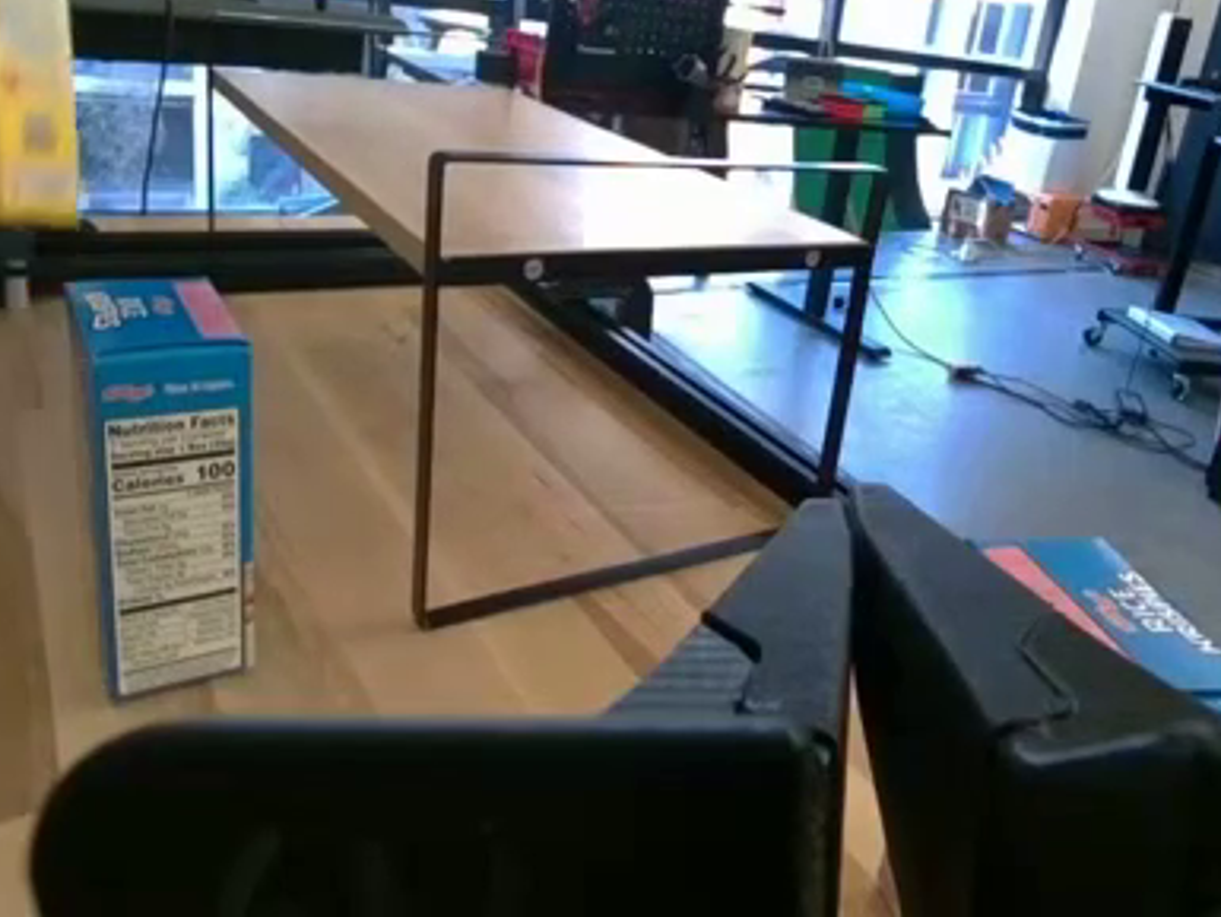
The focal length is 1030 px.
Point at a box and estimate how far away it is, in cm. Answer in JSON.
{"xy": [160, 341], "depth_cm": 30.5}
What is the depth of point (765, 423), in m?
0.587
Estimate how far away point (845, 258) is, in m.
0.468
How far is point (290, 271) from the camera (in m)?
0.717
